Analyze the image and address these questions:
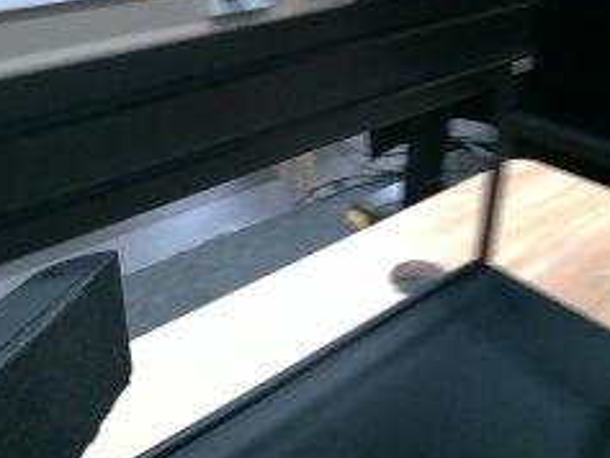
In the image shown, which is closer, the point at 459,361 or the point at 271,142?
the point at 271,142

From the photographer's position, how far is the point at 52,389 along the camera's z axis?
0.08 m

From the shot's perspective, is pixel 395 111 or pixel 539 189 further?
pixel 539 189

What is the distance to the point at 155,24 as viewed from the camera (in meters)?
1.43

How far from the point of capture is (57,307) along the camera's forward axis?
0.08 m

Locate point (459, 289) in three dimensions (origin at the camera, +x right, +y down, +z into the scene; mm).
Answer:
(127, 49, 452)

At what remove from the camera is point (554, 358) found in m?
0.38

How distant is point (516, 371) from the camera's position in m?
0.37

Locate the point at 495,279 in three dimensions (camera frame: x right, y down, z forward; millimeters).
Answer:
(160, 42, 461)

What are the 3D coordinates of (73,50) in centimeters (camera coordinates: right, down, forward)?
(-54.8, -42.4, 135.1)

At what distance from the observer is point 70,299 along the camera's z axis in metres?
0.09

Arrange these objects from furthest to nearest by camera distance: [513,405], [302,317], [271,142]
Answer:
[302,317]
[513,405]
[271,142]

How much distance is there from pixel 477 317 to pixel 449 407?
0.09 meters

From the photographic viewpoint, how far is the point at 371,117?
273 millimetres

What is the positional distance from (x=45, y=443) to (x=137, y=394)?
31.9 centimetres

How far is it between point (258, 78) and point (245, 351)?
0.23 m

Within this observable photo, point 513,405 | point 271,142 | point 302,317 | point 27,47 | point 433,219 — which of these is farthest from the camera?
point 27,47

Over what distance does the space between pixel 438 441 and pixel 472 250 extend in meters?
0.22

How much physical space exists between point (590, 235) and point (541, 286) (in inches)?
4.38

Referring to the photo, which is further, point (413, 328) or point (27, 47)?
point (27, 47)

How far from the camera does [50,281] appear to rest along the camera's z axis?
0.301 feet

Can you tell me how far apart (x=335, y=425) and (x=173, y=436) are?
3.88 inches

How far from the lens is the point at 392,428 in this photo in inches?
13.39
